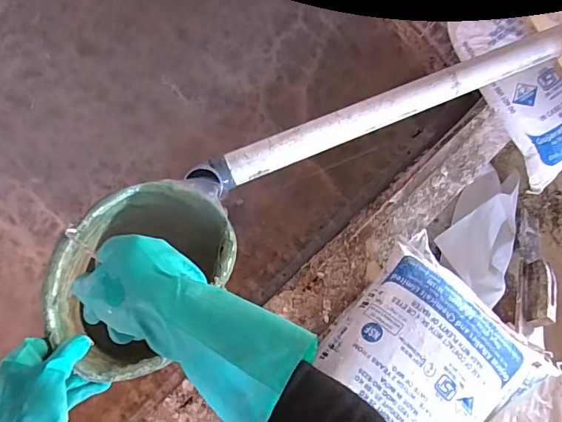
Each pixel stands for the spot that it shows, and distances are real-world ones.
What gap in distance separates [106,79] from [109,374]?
1.06 m

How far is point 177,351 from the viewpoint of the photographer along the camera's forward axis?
34.1cm

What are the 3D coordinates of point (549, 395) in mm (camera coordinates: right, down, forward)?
(661, 455, 1034)

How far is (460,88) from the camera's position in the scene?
2.730 ft

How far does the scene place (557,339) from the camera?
1.55 metres

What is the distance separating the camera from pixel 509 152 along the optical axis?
1.54m

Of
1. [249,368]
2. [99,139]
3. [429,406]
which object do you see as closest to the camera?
[249,368]

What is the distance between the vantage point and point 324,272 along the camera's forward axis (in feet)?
3.82

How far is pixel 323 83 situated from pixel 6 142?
944 millimetres

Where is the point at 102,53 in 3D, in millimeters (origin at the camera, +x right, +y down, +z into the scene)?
(-524, -465, 1340)

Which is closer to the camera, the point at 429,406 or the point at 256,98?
the point at 429,406

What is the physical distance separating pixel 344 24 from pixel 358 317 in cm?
94.2

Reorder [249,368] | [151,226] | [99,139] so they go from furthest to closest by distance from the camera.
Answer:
[99,139]
[151,226]
[249,368]

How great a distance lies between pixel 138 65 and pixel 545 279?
1.38m

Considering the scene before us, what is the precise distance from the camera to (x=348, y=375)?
987 millimetres

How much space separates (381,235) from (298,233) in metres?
0.31

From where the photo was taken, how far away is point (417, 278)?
1.05 meters

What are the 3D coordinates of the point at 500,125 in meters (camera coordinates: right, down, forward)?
(0.623, -0.241, 1.201)

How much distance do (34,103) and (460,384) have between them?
1.36 m

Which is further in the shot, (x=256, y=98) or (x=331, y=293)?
(x=256, y=98)

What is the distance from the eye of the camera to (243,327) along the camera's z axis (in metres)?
0.33

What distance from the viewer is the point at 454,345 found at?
0.99 m

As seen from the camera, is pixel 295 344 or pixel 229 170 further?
pixel 229 170
